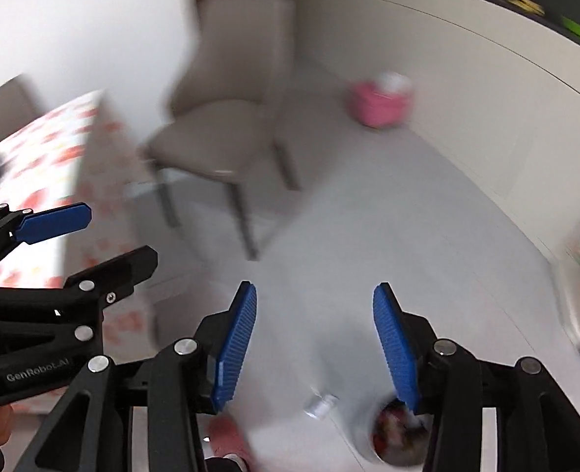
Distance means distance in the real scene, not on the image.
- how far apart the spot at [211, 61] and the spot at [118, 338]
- 40.0 inches
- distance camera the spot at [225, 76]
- 40.9 inches
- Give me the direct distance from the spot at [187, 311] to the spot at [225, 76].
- 35.7 inches
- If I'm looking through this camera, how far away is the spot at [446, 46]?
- 44.5 inches
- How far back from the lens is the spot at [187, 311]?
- 42.5 inches
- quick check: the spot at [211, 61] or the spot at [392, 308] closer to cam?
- The spot at [392, 308]
